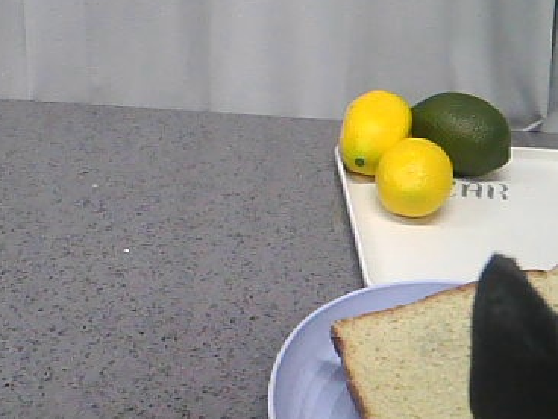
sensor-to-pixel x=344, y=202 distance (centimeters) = 60.4
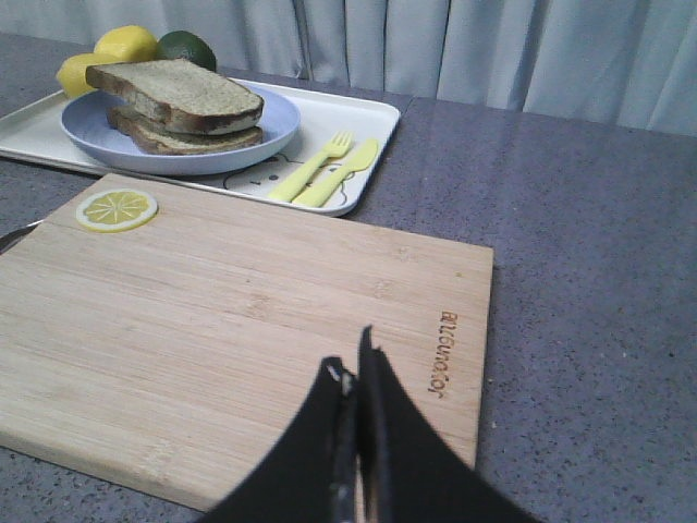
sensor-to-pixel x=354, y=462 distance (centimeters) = 8.4
